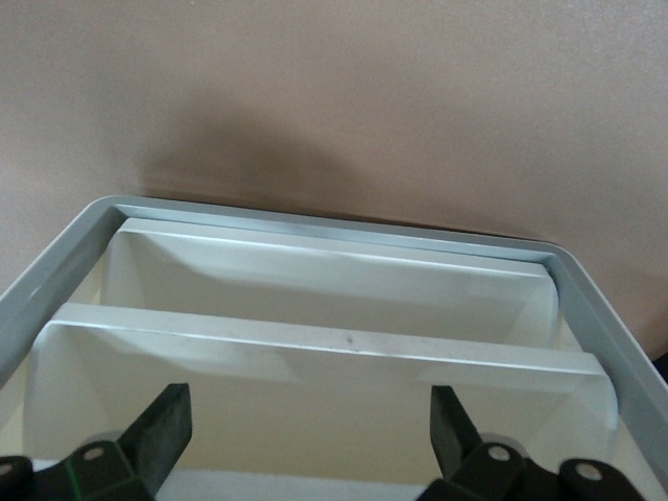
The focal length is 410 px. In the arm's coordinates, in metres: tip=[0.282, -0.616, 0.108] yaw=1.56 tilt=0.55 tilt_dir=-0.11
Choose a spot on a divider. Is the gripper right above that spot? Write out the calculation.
Divider: pixel (312, 350)
Spot straight below the gripper: (316, 365)
Offset right in the image ≈ -0.001 m
Offset up in the image ≈ 0.010 m
Image right, in the arm's axes = (cos(yaw), sin(yaw)) = (cos(1.56), sin(1.56)) = (0.011, 1.000)
Image up, in the arm's axes = (-sin(yaw), cos(yaw)) = (-1.000, 0.011)
Move = offset right × image right + offset up × image up = -0.001 × (0.011, 1.000) + 0.010 × (-1.000, 0.011) = (-0.010, -0.001) m
New position = tip + move = (0.282, -0.616) + (-0.010, -0.001) = (0.272, -0.617) m
Distance to move = √((-0.010)² + (-0.001)²) = 0.010 m
Lined up (within 0.02 m)? 0.010 < 0.02, so yes
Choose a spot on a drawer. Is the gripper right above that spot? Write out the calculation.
Drawer: pixel (312, 221)
Spot straight below the gripper: (316, 365)
Offset right in the image ≈ -0.009 m
Offset up in the image ≈ 0.022 m
Image right, in the arm's axes = (cos(yaw), sin(yaw)) = (cos(1.56), sin(1.56)) = (0.011, 1.000)
Image up, in the arm's axes = (-sin(yaw), cos(yaw)) = (-1.000, 0.011)
Move = offset right × image right + offset up × image up = -0.009 × (0.011, 1.000) + 0.022 × (-1.000, 0.011) = (-0.022, -0.009) m
New position = tip + move = (0.282, -0.616) + (-0.022, -0.009) = (0.260, -0.625) m
Distance to move = √((-0.022)² + (-0.009)²) = 0.024 m
Lined up (within 0.02 m)? 0.024 ≥ 0.02, so no
